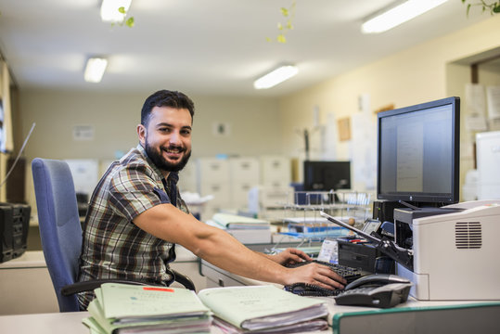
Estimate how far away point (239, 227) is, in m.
2.381
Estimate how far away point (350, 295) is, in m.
1.250
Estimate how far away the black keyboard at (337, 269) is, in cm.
147.0
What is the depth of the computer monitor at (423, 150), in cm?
159.8
